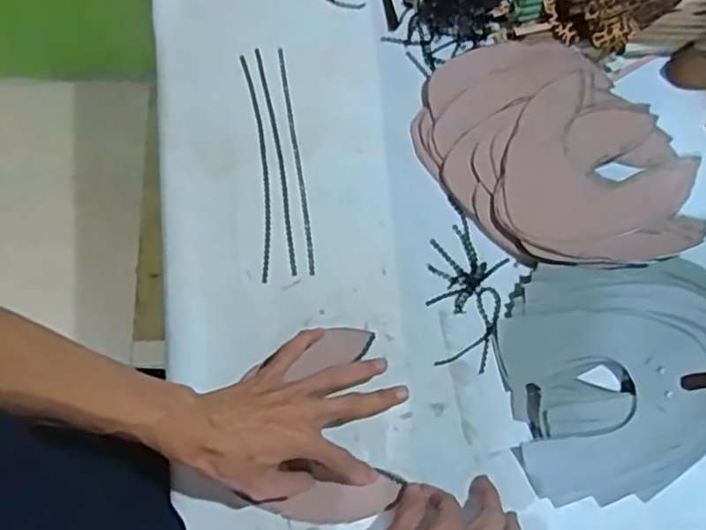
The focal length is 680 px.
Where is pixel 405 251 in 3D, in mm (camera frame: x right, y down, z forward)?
(50, -13, 648)

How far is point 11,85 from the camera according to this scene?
159.6 centimetres

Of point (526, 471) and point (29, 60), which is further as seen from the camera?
point (29, 60)

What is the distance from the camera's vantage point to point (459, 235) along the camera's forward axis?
652 mm

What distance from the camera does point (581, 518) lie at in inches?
23.11

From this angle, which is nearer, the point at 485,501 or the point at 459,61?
the point at 485,501

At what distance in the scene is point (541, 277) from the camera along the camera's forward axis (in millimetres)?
614

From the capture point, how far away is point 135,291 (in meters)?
1.479

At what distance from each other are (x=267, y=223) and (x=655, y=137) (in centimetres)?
38.9

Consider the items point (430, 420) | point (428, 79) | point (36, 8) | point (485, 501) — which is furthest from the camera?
point (36, 8)

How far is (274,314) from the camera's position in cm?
62.8

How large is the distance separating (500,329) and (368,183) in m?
0.192

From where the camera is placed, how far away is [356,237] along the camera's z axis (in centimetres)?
65.4

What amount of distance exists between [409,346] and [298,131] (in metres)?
0.244

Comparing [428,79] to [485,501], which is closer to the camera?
[485,501]

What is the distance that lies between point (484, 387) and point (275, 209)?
257 mm

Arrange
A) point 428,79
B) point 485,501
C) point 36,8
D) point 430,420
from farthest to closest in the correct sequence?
point 36,8 > point 428,79 > point 430,420 > point 485,501

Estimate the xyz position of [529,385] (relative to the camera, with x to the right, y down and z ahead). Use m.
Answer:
(0.156, 0.107, 0.603)

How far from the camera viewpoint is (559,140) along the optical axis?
2.184 ft

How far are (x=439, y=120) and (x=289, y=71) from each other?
16.5 cm

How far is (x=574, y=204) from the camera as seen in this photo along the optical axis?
2.112 feet

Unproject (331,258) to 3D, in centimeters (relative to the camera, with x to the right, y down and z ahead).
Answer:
(-2.1, -0.6, 64.7)

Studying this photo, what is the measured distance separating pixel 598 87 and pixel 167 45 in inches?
17.35
